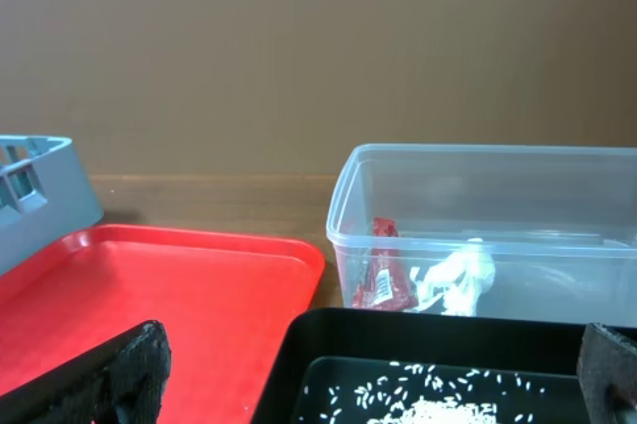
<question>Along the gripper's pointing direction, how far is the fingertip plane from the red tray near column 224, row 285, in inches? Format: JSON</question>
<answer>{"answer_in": 10.1}</answer>
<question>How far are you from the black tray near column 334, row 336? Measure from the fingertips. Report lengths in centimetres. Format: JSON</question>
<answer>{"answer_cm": 24.3}</answer>
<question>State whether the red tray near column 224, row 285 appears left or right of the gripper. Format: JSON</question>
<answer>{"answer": "left"}</answer>
